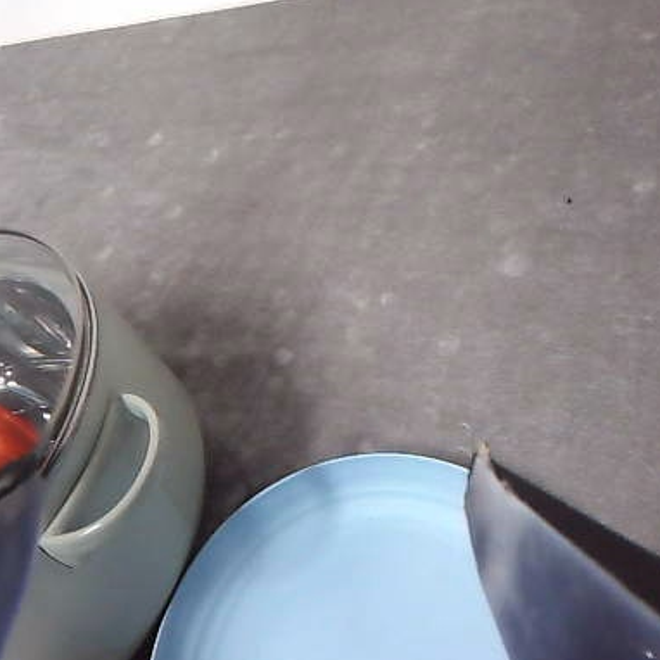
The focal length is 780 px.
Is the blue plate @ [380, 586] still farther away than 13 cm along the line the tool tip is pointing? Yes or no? yes
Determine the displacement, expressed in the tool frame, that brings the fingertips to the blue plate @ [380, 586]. right: 5.9 cm, down: 17.5 cm and forward: 18.1 cm
